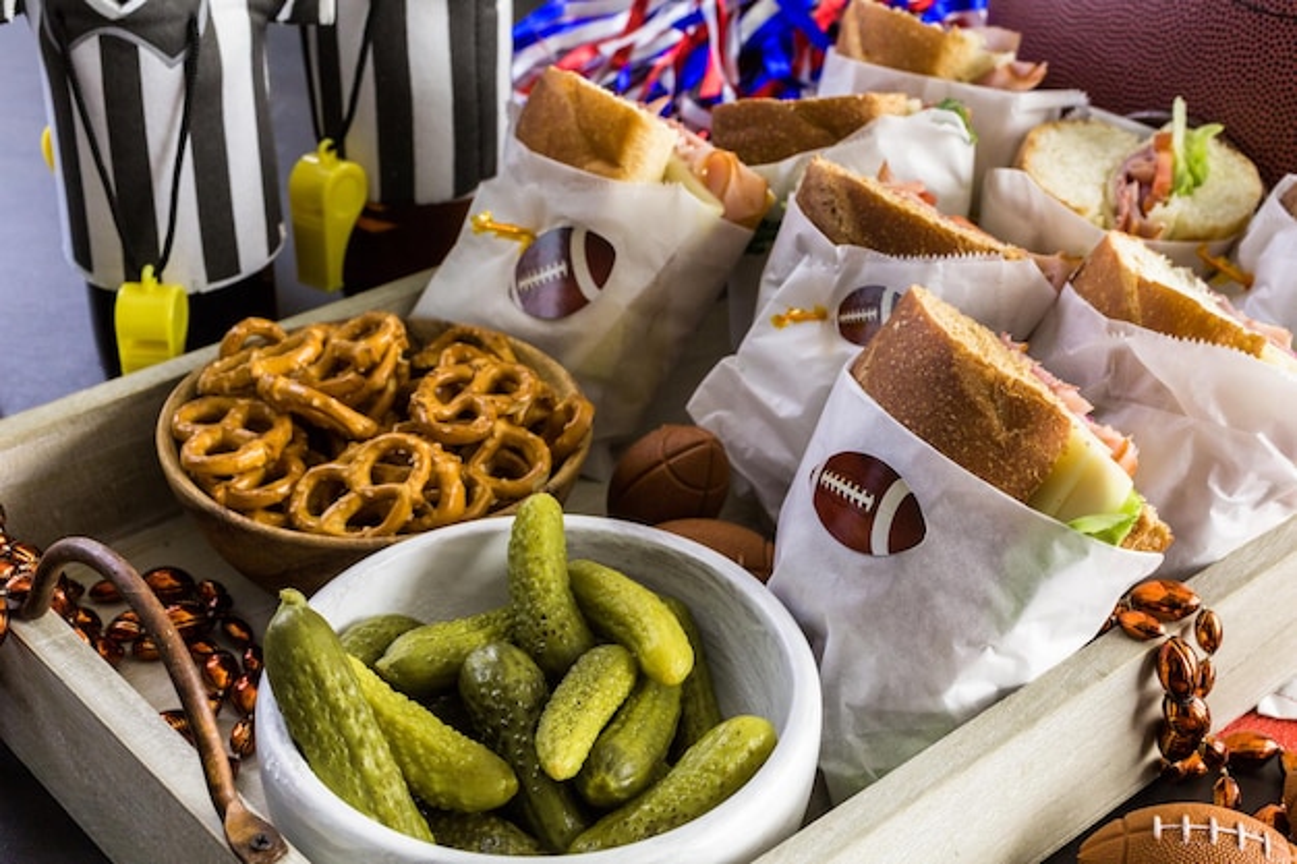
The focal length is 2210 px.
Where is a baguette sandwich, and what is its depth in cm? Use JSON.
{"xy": [1007, 419], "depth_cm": 67.9}
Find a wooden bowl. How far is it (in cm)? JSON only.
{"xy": [307, 548], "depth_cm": 73.3}
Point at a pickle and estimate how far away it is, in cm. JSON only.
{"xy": [334, 717], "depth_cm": 61.7}
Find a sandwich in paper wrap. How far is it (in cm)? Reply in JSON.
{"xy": [939, 548], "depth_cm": 67.6}
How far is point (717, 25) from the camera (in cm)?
103.3
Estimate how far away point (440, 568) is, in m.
0.705
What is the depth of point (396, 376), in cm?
81.4
